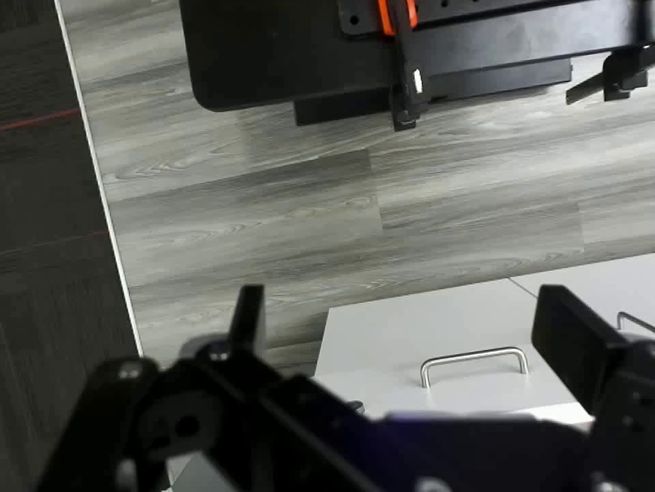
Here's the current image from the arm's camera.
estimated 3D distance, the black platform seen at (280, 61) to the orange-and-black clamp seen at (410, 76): 12.2 cm
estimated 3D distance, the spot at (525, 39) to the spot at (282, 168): 83.1 cm
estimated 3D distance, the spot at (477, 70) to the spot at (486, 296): 67.1 cm
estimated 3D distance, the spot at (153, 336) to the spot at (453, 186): 85.0 cm
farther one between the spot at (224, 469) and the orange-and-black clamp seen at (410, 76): The orange-and-black clamp seen at (410, 76)
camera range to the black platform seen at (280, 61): 44.7 cm
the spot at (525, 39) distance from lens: 43.8 cm
